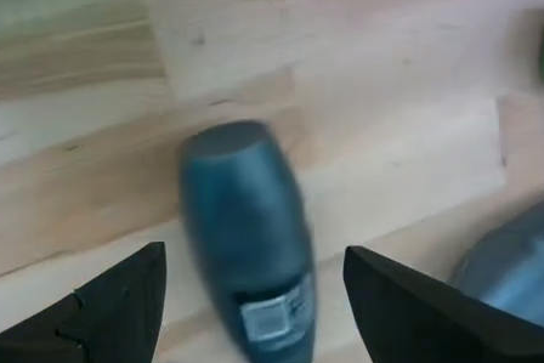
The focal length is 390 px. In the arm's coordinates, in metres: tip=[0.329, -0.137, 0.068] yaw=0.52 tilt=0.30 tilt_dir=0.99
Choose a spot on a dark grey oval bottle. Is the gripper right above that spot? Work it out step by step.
Dark grey oval bottle: at (239, 193)
Going straight down, the gripper lands at: (234, 236)
Error right in the image ≈ 0.002 m
Error up in the image ≈ 0.015 m
Image right, in the arm's axes = (cos(yaw), sin(yaw)) = (cos(0.52), sin(0.52)) = (0.868, 0.497)
Image up, in the arm's axes = (-sin(yaw), cos(yaw)) = (-0.497, 0.868)
Move = error right × image right + error up × image up = 0.002 × (0.868, 0.497) + 0.015 × (-0.497, 0.868) = (-0.006, 0.014) m
New position = tip + move = (0.329, -0.137) + (-0.006, 0.014) = (0.323, -0.123) m
Length of the move = √((-0.006)² + 0.014²) = 0.015 m
Lined up (within 0.02 m)? 0.015 < 0.02, so yes
